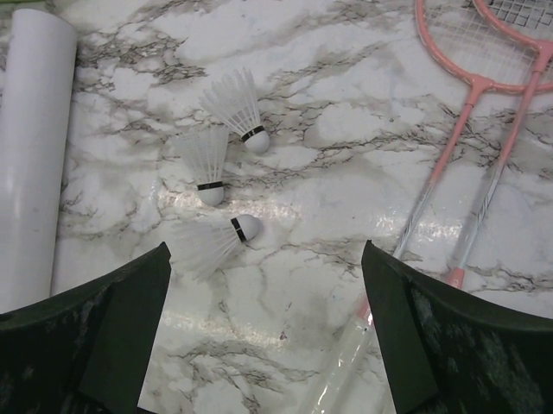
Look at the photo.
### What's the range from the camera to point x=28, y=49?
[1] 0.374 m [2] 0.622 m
1

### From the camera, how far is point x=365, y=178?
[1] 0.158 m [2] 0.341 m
2

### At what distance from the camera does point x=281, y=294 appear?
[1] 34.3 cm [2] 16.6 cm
1

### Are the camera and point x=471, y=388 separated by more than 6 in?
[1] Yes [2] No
2

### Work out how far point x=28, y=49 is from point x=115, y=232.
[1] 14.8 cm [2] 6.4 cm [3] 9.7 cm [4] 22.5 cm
4

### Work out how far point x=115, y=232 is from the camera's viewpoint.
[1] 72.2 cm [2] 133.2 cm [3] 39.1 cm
3

